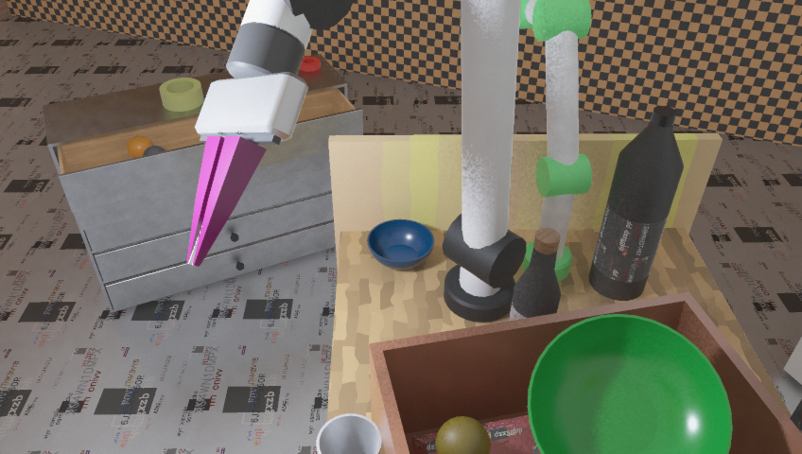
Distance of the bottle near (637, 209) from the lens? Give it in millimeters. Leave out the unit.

939

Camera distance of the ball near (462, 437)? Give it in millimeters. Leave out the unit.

666

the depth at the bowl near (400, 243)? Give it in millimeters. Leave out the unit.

1144

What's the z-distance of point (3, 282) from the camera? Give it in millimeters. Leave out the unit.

2219

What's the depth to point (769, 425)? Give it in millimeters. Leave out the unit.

690

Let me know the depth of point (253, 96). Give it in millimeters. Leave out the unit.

603

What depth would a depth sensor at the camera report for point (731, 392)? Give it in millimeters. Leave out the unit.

744

